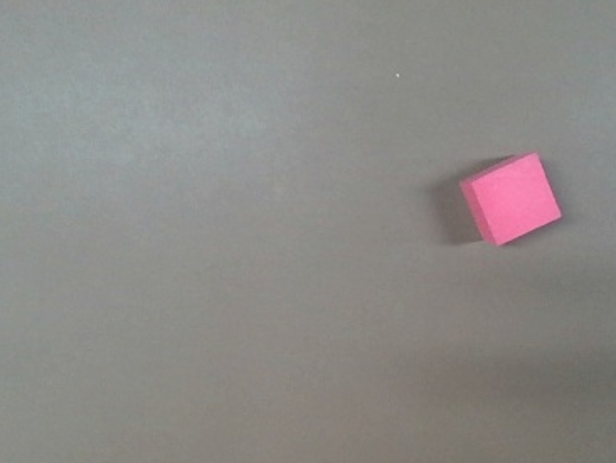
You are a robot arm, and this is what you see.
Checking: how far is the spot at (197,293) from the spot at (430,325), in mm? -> about 223 millimeters
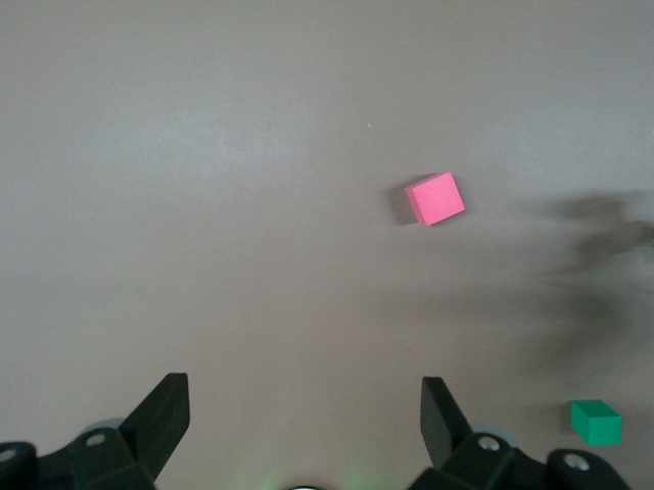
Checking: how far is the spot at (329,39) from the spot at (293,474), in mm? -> about 722 millimeters
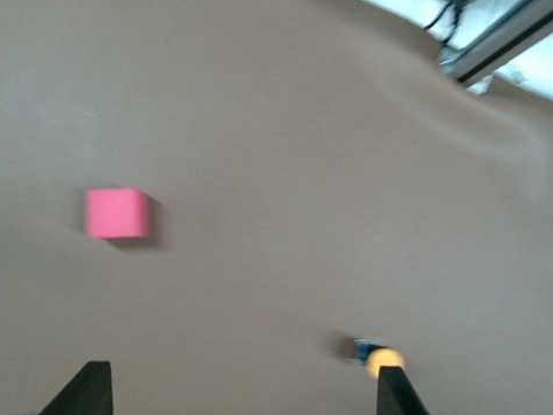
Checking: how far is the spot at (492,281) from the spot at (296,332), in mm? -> about 290 millimeters
